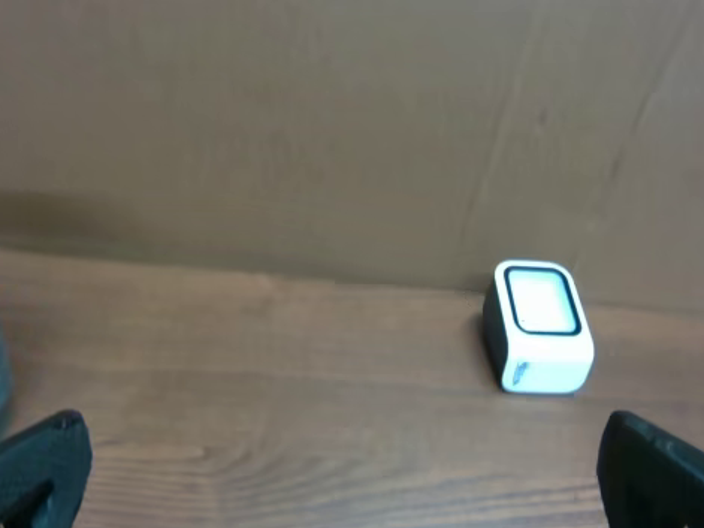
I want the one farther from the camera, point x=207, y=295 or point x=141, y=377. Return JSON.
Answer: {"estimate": "point x=207, y=295"}
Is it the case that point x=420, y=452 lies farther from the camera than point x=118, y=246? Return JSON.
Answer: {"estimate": false}
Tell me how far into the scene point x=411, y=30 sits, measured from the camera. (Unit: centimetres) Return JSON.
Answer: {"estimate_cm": 47.4}
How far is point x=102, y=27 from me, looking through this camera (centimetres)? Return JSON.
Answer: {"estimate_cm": 48.5}
